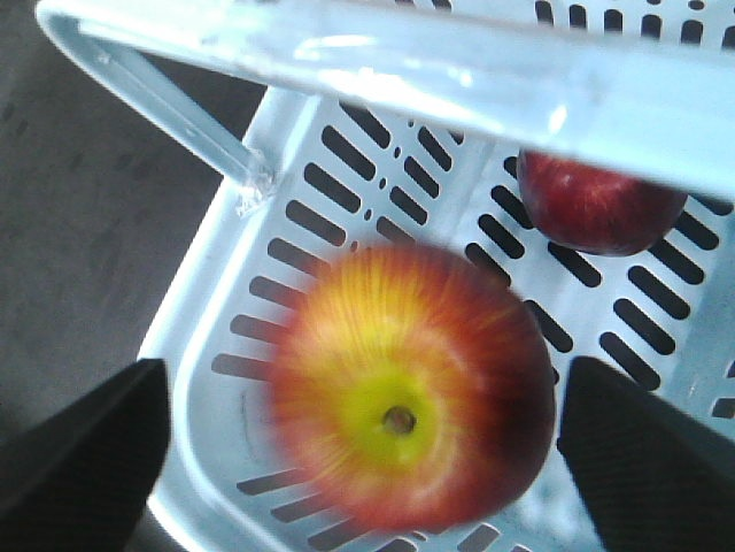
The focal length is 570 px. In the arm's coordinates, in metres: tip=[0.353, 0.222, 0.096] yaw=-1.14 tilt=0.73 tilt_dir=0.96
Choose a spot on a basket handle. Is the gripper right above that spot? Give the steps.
Basket handle: pixel (459, 69)
Going straight down, the gripper lands at: (405, 401)
Gap right in the image ≈ 0.032 m
Gap up in the image ≈ 0.047 m
Image right, in the arm's axes = (cos(yaw), sin(yaw)) = (cos(-1.14), sin(-1.14)) = (0.418, -0.909)
Image up, in the arm's axes = (-sin(yaw), cos(yaw)) = (0.909, 0.418)
Move = gap right × image right + gap up × image up = 0.032 × (0.418, -0.909) + 0.047 × (0.909, 0.418) = (0.056, -0.009) m
Goal = tip + move = (0.353, 0.222) + (0.056, -0.009) = (0.409, 0.213) m
Length of the move = √(0.056² + (-0.009)²) = 0.057 m
Lined up (within 0.02 m)? 0.057 ≥ 0.02, so no
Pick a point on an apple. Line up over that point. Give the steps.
Apple: pixel (408, 420)
Going straight down, the gripper lands at: (405, 401)
Gap right in the image ≈ -0.001 m
Gap up in the image ≈ -0.004 m
Image right, in the arm's axes = (cos(yaw), sin(yaw)) = (cos(-1.14), sin(-1.14)) = (0.418, -0.909)
Image up, in the arm's axes = (-sin(yaw), cos(yaw)) = (0.909, 0.418)
Move = gap right × image right + gap up × image up = -0.001 × (0.418, -0.909) + (-0.004) × (0.909, 0.418) = (-0.004, -0.001) m
Goal = tip + move = (0.353, 0.222) + (-0.004, -0.001) = (0.349, 0.221) m
Length of the move = √((-0.004)² + (-0.001)²) = 0.004 m
Lined up to begin with (within 0.02 m)? 0.004 < 0.02, so yes
